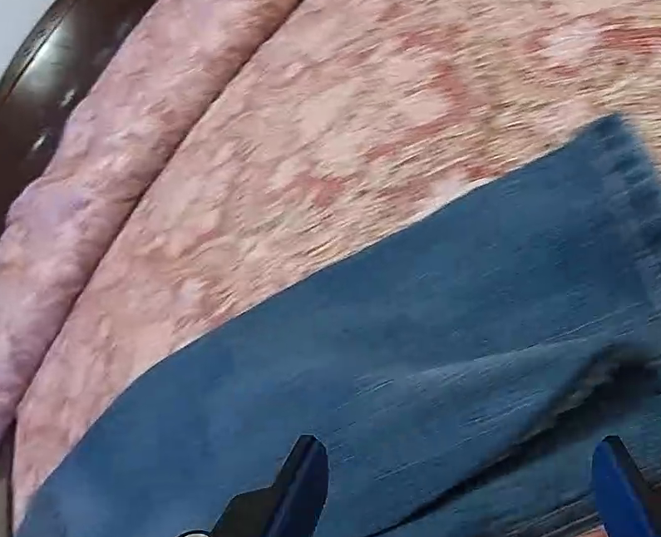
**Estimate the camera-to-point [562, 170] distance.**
0.232 metres

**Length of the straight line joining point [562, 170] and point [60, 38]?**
2.040 metres

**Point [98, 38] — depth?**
1.696 metres

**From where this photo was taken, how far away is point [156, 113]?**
0.914 metres

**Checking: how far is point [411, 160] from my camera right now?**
0.338 metres

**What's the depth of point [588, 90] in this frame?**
0.254 metres

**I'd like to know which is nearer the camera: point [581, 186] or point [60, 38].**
point [581, 186]

